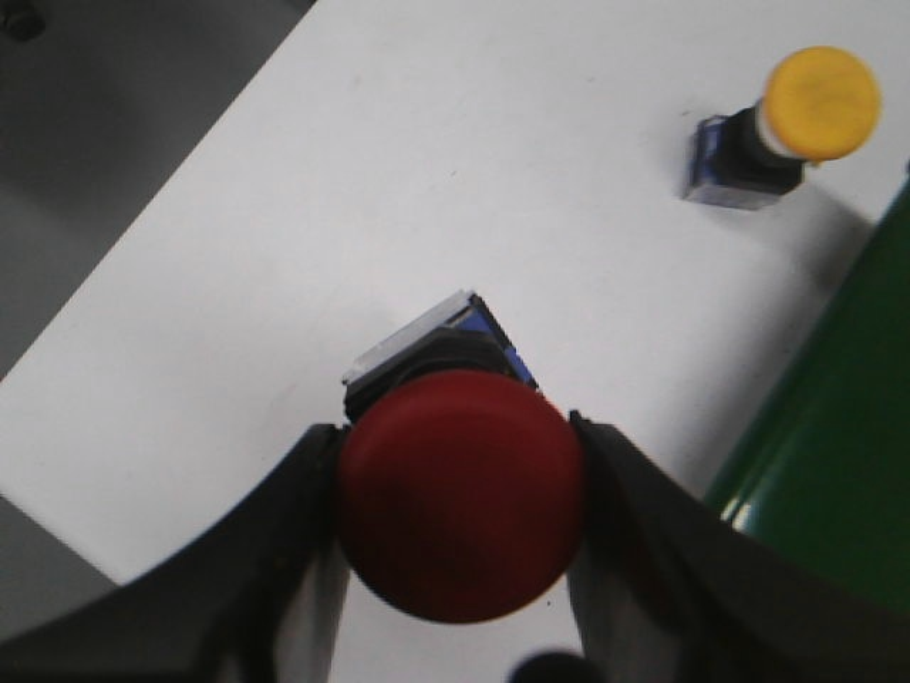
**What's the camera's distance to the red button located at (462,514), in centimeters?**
About 10 cm

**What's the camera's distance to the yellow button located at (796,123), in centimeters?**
About 23 cm

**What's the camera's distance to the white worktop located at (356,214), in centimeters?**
About 29 cm

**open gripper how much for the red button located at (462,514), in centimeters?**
About 3 cm

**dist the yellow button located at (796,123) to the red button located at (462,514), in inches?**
About 7 in

